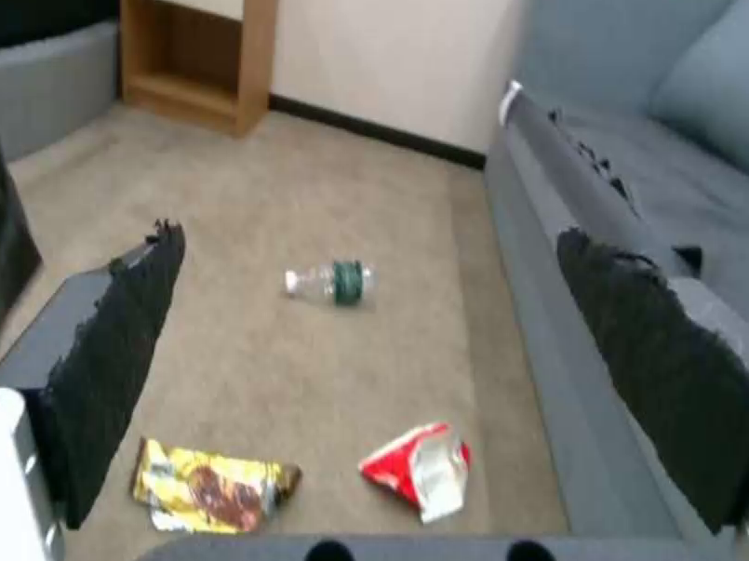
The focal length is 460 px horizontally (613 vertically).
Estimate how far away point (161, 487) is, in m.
0.54
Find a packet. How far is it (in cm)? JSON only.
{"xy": [419, 469], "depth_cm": 60.1}
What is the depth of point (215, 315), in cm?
80.2
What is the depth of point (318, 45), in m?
1.62
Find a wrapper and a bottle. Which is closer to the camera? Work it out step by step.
Wrapper: pixel (209, 492), depth: about 54.5 cm
Bottle: pixel (329, 283), depth: about 89.2 cm
Depths: 54.5 < 89.2
Answer: wrapper
